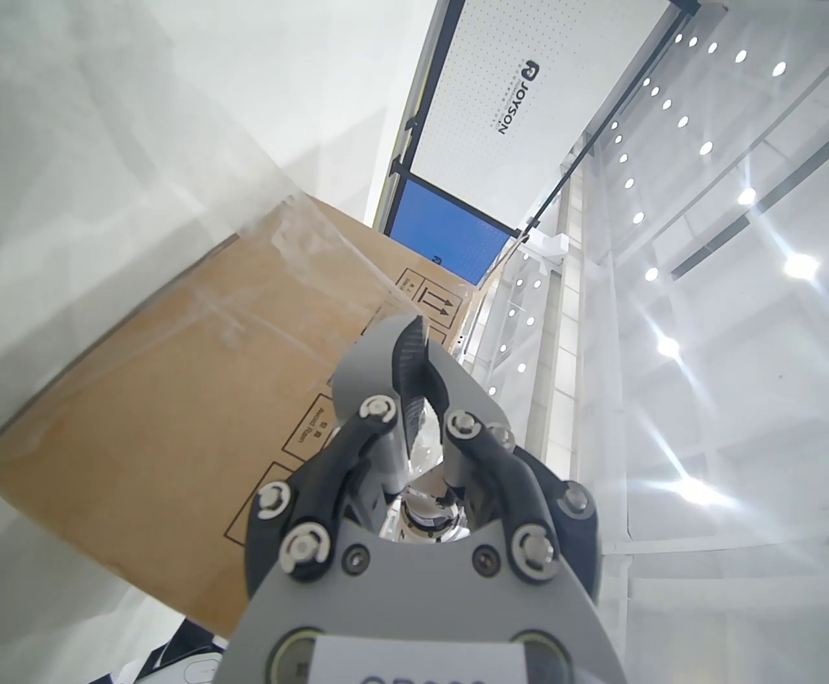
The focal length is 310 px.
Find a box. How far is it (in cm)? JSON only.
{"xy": [142, 456], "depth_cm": 12.3}
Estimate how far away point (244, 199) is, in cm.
18.8
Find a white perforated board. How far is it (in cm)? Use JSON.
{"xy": [583, 43], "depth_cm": 151.1}
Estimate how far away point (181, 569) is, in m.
0.109
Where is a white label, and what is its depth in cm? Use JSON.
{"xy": [340, 659], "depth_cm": 4.5}
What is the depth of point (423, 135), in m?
2.115
